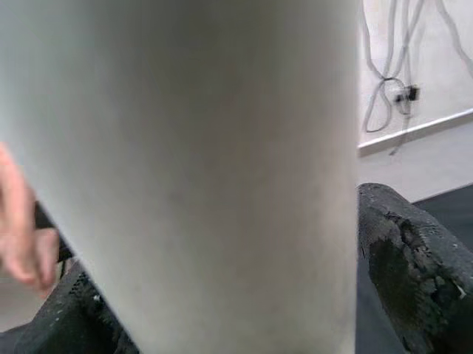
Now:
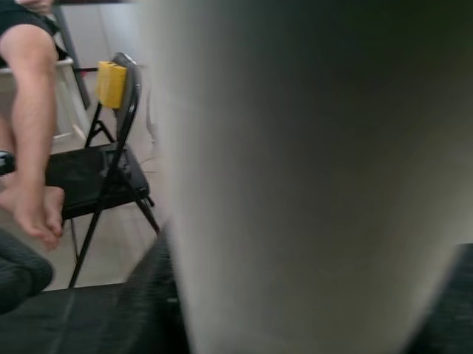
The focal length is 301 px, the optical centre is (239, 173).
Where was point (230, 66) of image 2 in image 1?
out of view
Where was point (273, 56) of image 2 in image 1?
out of view
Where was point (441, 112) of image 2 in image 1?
out of view
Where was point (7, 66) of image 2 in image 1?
out of view
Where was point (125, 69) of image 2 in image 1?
hidden
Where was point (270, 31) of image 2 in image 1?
out of view
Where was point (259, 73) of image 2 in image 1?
out of view
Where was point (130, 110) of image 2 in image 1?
hidden
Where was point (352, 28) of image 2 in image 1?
out of view
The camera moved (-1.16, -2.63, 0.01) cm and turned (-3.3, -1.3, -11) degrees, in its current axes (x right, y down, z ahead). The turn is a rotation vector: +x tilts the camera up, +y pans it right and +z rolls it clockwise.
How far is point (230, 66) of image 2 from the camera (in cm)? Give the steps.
Match in image 1: out of view, so can't triangulate
Depth by eye: about 4.5 cm
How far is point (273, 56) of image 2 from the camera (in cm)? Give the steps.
Match in image 1: out of view, so can't triangulate
Depth by eye: about 4.4 cm
